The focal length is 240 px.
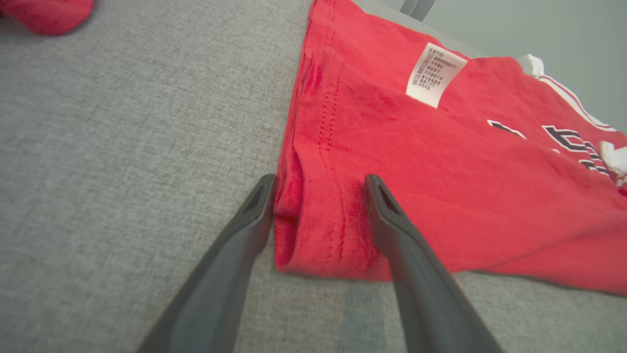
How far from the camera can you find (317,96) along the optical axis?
0.123 m

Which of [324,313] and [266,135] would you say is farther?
[266,135]

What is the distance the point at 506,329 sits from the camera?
10.0 cm

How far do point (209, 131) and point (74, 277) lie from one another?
0.217 ft

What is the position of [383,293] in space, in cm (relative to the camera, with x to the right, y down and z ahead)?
(2.8, 4.8, 9.2)

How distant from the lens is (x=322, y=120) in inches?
4.65

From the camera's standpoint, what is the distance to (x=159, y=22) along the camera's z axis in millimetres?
129

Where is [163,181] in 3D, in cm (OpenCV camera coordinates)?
(-5.5, 0.4, 8.7)

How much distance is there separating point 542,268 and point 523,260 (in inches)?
0.55

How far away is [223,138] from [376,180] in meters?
0.067

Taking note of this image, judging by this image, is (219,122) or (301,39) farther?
(301,39)

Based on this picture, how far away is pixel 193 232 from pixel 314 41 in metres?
0.137

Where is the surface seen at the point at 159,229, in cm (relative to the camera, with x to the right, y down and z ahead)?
(-5.2, 2.0, 8.0)

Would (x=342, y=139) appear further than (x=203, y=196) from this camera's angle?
Yes

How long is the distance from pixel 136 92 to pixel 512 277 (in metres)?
0.196

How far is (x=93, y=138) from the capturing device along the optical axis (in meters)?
0.087

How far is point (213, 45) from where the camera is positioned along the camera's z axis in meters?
0.131

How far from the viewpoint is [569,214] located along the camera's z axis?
130 millimetres

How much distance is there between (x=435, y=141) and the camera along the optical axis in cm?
13.3

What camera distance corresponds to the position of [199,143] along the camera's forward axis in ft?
0.324

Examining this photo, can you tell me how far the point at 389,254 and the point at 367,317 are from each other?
0.093ft

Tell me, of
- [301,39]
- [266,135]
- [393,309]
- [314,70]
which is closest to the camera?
[393,309]

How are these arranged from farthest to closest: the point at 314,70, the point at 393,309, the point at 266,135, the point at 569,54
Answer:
the point at 569,54 → the point at 314,70 → the point at 266,135 → the point at 393,309
